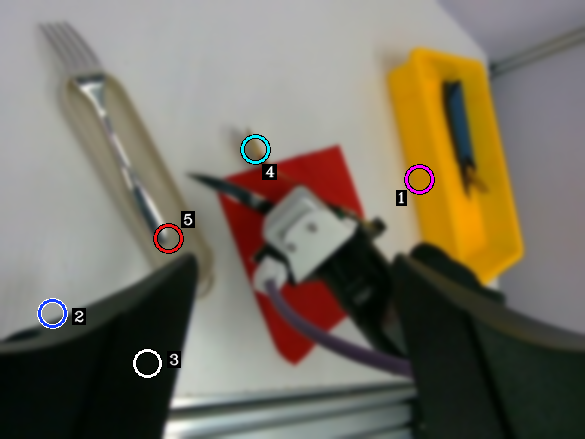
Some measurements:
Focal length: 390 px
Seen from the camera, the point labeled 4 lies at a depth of forty-one centimetres.
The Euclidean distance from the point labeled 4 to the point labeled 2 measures twenty-three centimetres.
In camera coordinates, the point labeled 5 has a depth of thirty-four centimetres.
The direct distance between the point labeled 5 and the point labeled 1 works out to forty centimetres.
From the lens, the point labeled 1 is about fifty-nine centimetres away.
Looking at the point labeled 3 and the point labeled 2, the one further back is the point labeled 2.
